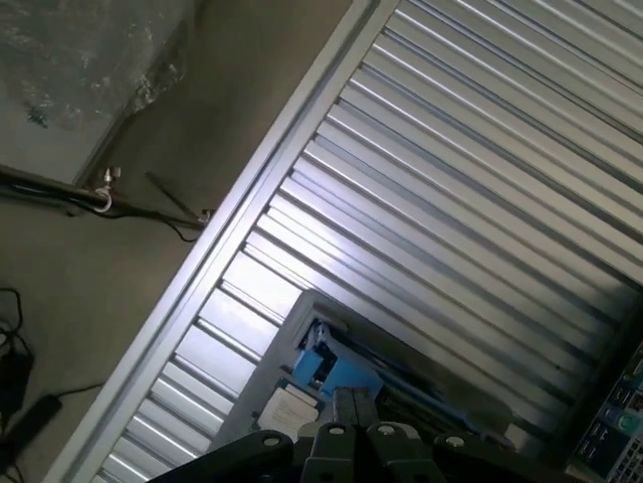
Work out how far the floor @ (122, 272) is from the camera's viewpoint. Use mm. The floor @ (122, 272) sits about 1197 millimetres away.
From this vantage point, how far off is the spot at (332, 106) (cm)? Around 37.1 centimetres.
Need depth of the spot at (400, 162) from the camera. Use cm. It's roughly 36.4 centimetres from the lens.
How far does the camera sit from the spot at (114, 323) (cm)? Depth: 118.6 centimetres.
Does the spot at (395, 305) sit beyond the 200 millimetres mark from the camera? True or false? true
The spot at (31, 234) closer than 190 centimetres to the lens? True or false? true
